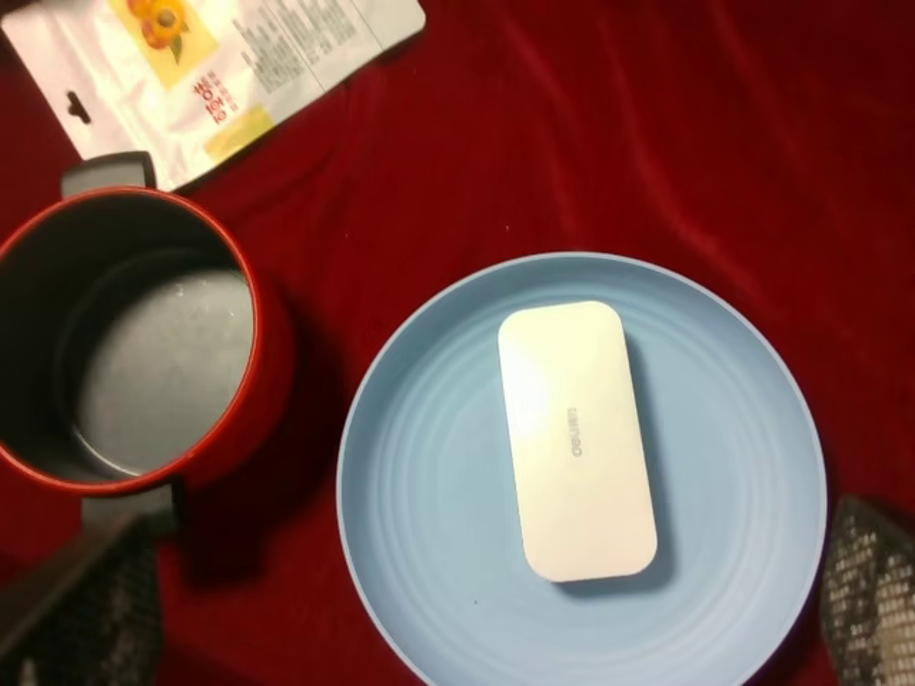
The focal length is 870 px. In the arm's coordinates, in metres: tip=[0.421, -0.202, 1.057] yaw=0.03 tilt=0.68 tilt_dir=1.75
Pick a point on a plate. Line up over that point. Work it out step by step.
Plate: at (449, 589)
Where the gripper would land: (524, 581)
Gap right in the image ≈ -0.036 m
Gap up in the image ≈ -0.003 m
Image right, in the arm's axes = (cos(yaw), sin(yaw)) = (cos(0.03), sin(0.03)) = (1.000, 0.030)
Image up, in the arm's axes = (-sin(yaw), cos(yaw)) = (-0.030, 1.000)
Move = gap right × image right + gap up × image up = -0.036 × (1.000, 0.030) + (-0.003) × (-0.030, 1.000) = (-0.036, -0.004) m
New position = tip + move = (0.421, -0.202) + (-0.036, -0.004) = (0.385, -0.206) m
Distance to move = √((-0.036)² + (-0.004)²) = 0.036 m
Lined up to begin with (within 0.02 m)? 0.036 ≥ 0.02, so no
